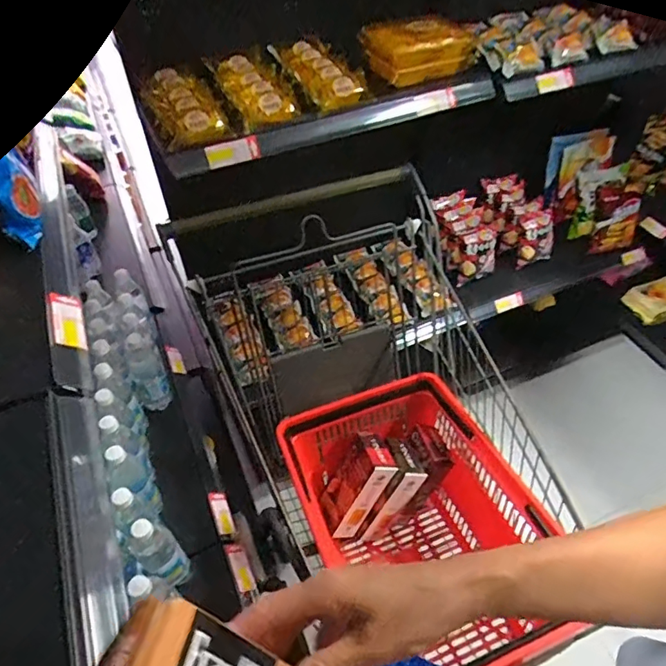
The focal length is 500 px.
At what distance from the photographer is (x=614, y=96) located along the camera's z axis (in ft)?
3.328

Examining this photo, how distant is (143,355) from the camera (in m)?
1.056

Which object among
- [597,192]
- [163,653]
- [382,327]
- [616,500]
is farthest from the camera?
[616,500]

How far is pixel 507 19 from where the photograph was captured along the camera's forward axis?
3.093ft

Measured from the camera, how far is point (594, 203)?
1293mm

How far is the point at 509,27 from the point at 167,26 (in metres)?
0.624

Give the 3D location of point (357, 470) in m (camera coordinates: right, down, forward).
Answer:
(0.045, 0.251, 0.916)

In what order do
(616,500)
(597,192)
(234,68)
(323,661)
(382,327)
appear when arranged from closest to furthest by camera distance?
(323,661), (234,68), (382,327), (597,192), (616,500)

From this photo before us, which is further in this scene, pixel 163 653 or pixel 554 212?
pixel 554 212

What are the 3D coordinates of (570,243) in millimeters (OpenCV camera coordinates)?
(660, -249, 1391)

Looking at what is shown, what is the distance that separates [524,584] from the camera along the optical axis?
0.331 meters

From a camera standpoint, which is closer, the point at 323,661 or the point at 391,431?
the point at 323,661

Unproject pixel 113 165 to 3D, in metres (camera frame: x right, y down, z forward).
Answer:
(-0.736, -0.563, 1.683)

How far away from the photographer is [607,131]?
1181 mm

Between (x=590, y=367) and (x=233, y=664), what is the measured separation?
1.635 metres

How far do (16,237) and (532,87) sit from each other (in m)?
0.830

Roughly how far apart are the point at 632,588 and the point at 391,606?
0.534ft

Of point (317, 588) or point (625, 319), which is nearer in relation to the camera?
point (317, 588)

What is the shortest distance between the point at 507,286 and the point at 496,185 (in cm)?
29.1

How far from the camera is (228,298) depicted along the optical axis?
4.227ft

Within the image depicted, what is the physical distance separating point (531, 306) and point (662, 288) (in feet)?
1.314

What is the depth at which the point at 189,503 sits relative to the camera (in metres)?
1.068

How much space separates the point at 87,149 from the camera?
163.4 cm
